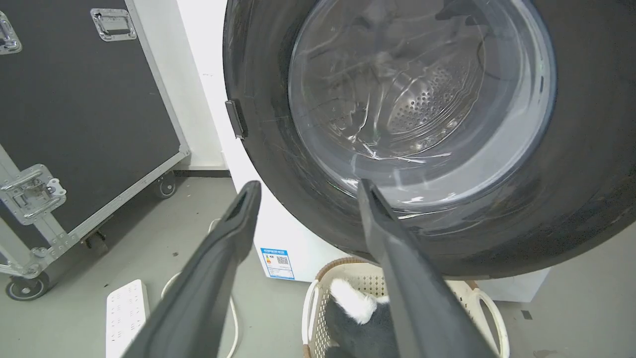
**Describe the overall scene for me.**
A white front-loading washer with a big round door fills much of the view, and a basket with dark and white soft items sits below it. On the left, a black case with metal edges and wheels stands on a grey floor, near a white power strip. Two dark gripper fingers reach in from the bottom.

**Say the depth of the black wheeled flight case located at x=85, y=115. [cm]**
Close to 74.0 cm.

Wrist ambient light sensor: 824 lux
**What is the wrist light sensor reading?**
The wrist ambient light sensor reads 824 lux.

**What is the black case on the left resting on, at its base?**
Small wheels on the floor

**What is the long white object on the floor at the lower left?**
It looks like a white power strip.

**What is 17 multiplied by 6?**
102

